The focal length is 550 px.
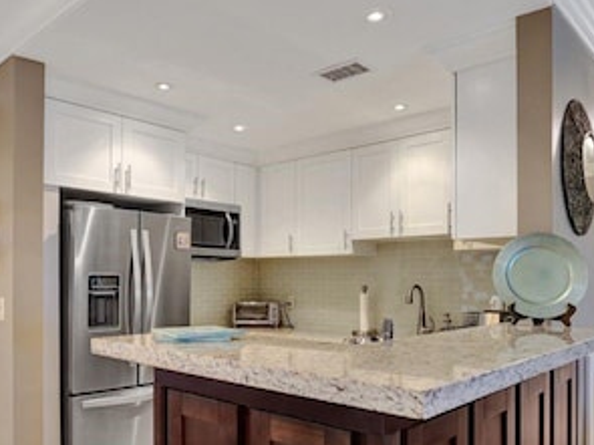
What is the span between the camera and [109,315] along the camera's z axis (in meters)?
3.05

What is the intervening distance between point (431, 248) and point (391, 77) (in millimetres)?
1465

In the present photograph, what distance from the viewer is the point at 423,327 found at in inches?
156

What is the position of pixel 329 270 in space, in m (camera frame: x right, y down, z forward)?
(0.27, 0.42, 4.64)

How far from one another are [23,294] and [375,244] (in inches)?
102

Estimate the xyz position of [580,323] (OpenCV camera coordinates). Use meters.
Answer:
(1.30, 0.47, 2.55)

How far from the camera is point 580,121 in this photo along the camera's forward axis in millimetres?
2631

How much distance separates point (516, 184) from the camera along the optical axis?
240 centimetres

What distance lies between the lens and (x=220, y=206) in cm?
433

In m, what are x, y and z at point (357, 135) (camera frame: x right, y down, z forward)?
(0.44, -0.61, 4.17)

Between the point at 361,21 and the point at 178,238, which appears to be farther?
the point at 178,238

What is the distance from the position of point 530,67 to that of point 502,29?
21 cm

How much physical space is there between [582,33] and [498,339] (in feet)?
5.43

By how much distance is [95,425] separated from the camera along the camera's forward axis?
2902 mm

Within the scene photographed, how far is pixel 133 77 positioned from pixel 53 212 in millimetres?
842

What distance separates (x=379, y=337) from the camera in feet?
13.1

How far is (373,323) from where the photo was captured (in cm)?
431

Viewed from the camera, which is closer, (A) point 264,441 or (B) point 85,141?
(A) point 264,441

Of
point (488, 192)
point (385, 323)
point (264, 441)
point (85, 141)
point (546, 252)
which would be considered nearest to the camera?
point (264, 441)

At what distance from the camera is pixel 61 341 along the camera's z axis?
9.46ft

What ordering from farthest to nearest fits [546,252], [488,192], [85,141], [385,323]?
1. [385,323]
2. [85,141]
3. [488,192]
4. [546,252]

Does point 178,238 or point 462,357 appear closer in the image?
point 462,357

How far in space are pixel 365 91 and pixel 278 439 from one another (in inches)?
97.7
